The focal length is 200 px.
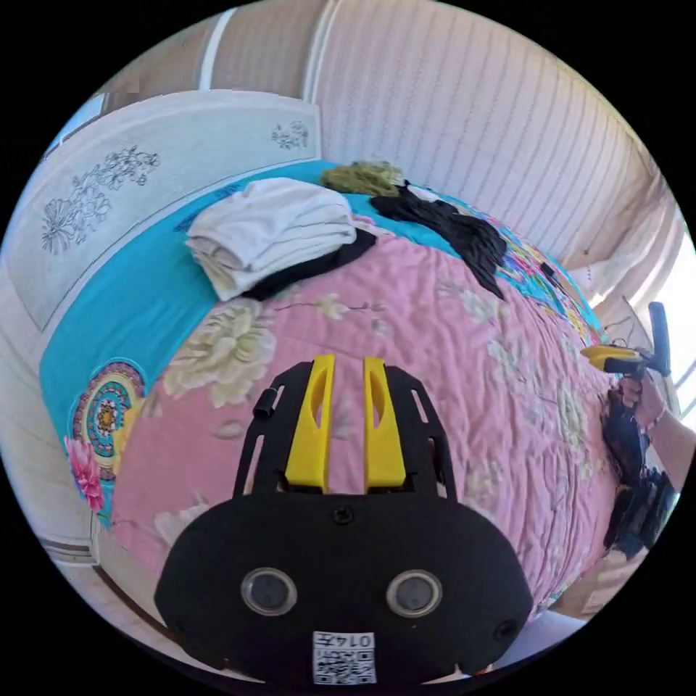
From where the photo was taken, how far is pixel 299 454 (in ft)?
0.219

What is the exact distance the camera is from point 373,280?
0.406 m

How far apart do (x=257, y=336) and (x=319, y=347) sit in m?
0.101

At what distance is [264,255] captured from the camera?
12.10 inches

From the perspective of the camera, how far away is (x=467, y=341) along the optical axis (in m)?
0.368

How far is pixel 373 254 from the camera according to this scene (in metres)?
0.457

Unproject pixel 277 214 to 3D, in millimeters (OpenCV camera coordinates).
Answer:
(-134, -256, 308)

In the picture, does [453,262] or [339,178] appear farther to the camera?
[339,178]

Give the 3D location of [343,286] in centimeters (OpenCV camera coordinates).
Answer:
(-1.5, -13.5, 38.4)

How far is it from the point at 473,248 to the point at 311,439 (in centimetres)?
83.1

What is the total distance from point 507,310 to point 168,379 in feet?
2.491

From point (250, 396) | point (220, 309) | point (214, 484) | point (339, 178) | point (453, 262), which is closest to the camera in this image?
point (214, 484)

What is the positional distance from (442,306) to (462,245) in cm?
42.9

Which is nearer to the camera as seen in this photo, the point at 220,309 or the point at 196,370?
the point at 196,370

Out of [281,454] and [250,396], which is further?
[250,396]

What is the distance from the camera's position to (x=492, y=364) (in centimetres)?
35.4

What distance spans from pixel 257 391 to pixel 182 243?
57.3 cm

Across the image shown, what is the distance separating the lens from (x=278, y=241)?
321 mm

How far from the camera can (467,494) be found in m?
0.212

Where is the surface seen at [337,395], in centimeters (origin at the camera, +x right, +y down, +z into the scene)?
(-1.8, 5.2, 26.8)

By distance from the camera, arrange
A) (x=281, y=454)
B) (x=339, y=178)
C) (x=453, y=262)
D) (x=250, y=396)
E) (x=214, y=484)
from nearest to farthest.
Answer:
(x=281, y=454), (x=214, y=484), (x=250, y=396), (x=453, y=262), (x=339, y=178)

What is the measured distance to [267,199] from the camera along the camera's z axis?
0.331 m

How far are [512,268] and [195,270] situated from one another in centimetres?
114.2
